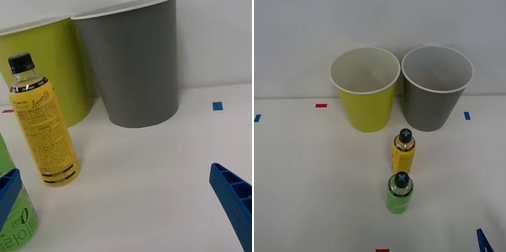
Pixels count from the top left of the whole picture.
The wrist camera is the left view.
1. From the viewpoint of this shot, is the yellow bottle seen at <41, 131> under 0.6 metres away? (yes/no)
Yes.
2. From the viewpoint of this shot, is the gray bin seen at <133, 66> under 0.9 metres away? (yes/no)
Yes.
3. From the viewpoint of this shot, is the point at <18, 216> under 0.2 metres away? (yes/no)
No.
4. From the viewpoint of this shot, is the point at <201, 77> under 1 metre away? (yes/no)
Yes.
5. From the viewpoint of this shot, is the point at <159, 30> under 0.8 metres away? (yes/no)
Yes.
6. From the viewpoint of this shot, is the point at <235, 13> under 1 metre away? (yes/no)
Yes.
